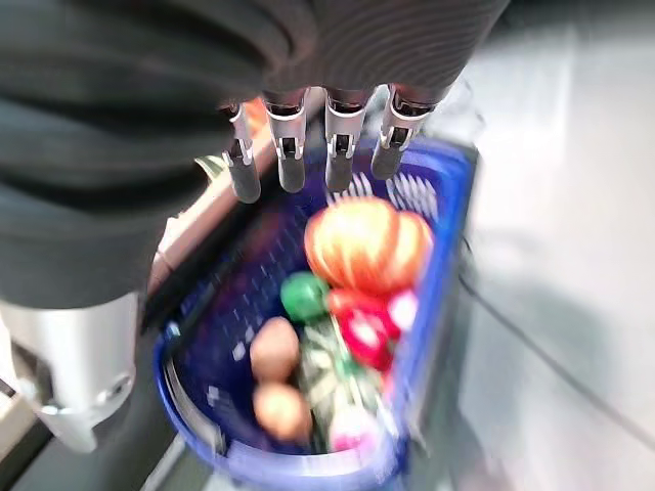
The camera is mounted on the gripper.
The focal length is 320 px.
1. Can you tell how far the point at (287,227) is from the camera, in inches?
Estimated at 23.1 inches.
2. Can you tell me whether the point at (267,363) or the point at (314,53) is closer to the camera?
The point at (314,53), it seems.
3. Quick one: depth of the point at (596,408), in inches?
The camera is 20.9 inches from the point at (596,408).
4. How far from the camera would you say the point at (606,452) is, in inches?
Close to 19.4 inches.
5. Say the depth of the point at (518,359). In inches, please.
Around 24.0 inches.
